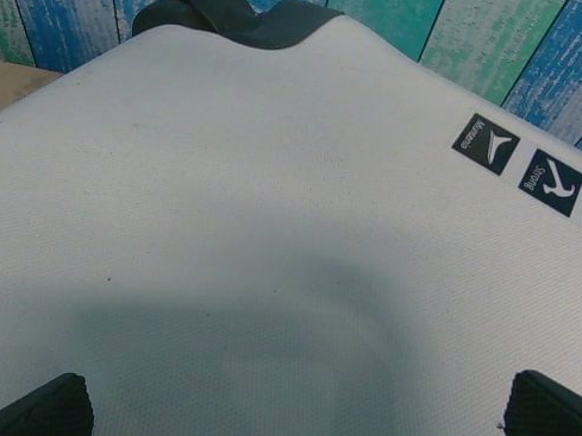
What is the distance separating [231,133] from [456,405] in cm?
10.4

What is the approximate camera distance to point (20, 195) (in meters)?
0.125

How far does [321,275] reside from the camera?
12.9 cm

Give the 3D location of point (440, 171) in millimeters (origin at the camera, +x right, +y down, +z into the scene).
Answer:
(52, -16, 162)

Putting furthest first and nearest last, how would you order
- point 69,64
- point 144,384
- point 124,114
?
point 69,64
point 124,114
point 144,384

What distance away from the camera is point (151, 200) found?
13.2 centimetres

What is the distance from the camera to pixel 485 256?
0.472 ft

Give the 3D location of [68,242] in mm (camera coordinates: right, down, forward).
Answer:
(-57, 6, 120)

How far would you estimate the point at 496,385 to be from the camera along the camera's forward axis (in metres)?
0.120

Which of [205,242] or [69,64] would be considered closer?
[205,242]

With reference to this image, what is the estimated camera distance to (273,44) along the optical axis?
184 mm

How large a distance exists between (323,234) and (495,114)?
10.0 centimetres

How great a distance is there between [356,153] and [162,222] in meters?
0.069

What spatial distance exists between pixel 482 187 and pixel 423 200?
1.00 inches

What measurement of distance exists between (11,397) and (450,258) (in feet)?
0.393

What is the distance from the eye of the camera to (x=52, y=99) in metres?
0.147

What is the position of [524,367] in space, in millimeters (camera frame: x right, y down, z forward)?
(64, 41, 124)

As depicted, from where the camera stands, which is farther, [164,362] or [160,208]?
[160,208]

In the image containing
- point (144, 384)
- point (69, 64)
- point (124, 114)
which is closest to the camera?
point (144, 384)

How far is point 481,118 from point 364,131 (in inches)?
2.07

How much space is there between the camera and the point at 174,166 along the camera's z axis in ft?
0.459

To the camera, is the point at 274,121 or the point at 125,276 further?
the point at 274,121

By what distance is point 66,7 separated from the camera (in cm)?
44.3
